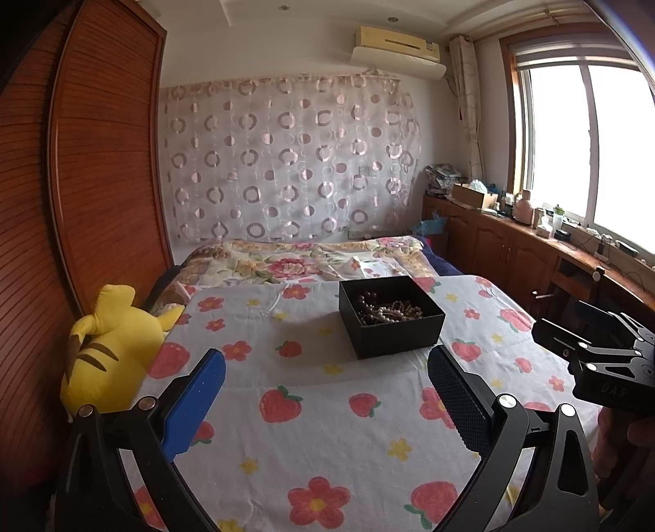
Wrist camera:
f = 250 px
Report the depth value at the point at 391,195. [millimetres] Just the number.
2150
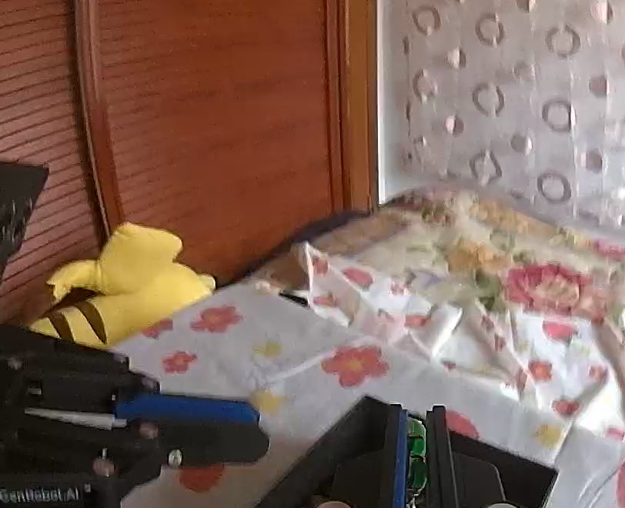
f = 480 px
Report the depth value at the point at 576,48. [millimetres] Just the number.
1548
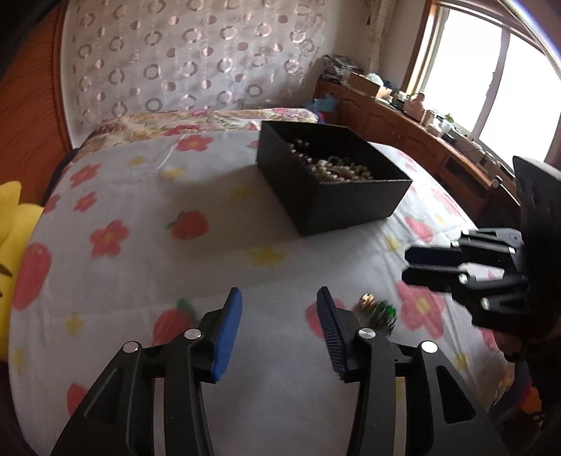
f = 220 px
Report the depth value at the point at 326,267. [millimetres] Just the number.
169
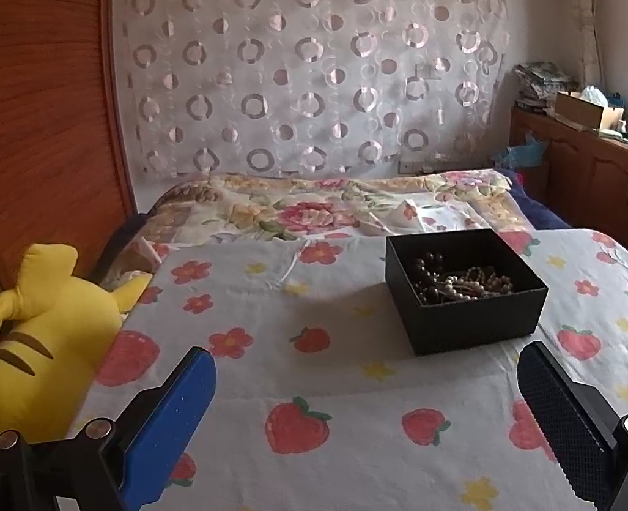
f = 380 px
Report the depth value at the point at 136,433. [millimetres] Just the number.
71
